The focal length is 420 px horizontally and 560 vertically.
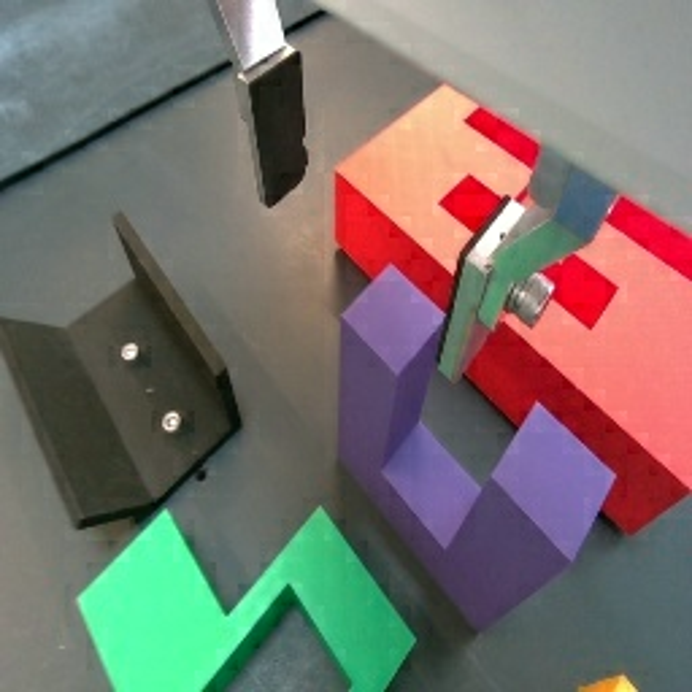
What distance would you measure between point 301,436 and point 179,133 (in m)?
0.257

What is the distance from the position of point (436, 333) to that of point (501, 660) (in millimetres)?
128

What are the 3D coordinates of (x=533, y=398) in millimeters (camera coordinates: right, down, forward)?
(107, 22, 230)

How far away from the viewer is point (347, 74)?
429mm

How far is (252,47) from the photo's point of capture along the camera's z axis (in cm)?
12.2

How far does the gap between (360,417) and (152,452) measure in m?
0.125

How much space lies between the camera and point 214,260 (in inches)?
12.33

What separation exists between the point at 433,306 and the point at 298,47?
37.5 centimetres

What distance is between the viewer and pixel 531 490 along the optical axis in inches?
5.29

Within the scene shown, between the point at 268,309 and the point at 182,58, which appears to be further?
the point at 182,58

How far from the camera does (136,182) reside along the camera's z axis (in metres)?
0.352

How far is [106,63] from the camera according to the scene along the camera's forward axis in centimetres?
37.7

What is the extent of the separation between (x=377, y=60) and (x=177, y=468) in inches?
14.53

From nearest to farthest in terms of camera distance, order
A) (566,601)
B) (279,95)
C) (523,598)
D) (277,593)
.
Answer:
(279,95) < (523,598) < (277,593) < (566,601)

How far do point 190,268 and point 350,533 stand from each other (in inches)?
7.26

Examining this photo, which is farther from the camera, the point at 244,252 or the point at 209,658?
the point at 244,252

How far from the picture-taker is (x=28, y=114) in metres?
0.351

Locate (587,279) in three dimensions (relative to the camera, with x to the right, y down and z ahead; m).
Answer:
(0.147, -0.029, 0.246)

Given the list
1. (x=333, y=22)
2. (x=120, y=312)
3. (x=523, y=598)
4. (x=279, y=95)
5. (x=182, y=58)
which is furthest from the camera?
(x=333, y=22)

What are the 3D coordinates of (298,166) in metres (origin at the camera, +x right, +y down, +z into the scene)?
(-0.014, -0.048, 0.151)

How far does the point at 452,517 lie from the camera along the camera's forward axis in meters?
0.196

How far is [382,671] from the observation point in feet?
0.565

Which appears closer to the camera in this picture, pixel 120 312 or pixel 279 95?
pixel 279 95
